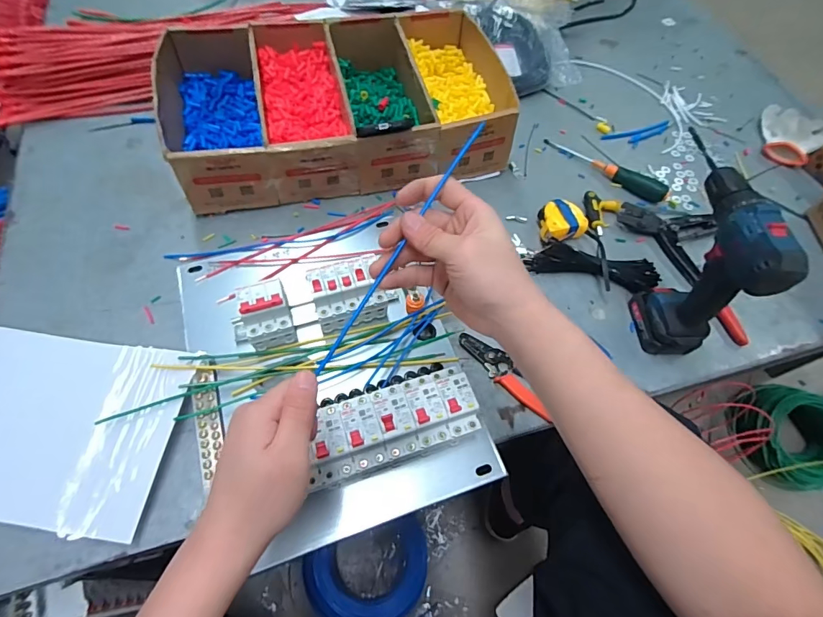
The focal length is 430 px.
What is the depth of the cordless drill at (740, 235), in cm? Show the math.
Endpoints: (732, 167), (668, 355)
Actual size ≈ 24.5 cm
Apparent size = √((732 − 668)² + (355 − 167)²) = 199 px
Depth = focal length × actual size / apparent size = 430 × 24.5 / 199 = 52.9 cm
